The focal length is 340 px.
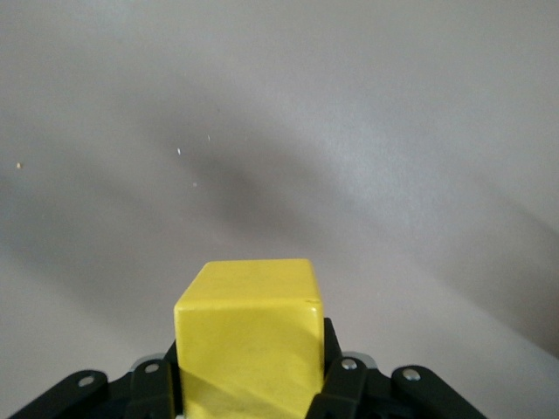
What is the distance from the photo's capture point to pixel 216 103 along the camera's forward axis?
321mm

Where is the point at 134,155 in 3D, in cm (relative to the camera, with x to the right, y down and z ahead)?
(-14.6, -5.4, 33.2)

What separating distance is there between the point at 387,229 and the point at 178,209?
205 millimetres

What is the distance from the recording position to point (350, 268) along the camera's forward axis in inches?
13.13

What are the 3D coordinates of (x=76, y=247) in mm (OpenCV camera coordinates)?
(-215, 38, 351)

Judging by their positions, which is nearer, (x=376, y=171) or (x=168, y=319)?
(x=376, y=171)

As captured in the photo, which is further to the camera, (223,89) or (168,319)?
(168,319)

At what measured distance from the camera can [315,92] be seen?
0.312m

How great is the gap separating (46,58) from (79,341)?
0.966 feet

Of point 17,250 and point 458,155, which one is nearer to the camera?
point 458,155

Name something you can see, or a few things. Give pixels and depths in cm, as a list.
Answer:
- block (249, 335): 11.6 cm

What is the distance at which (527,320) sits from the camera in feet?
1.068

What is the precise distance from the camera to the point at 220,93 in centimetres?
31.9

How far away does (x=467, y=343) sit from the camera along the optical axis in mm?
334

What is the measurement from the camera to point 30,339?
37.3 cm

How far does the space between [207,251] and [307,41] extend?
221 mm

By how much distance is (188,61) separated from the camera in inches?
12.45

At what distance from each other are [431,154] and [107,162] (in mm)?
313
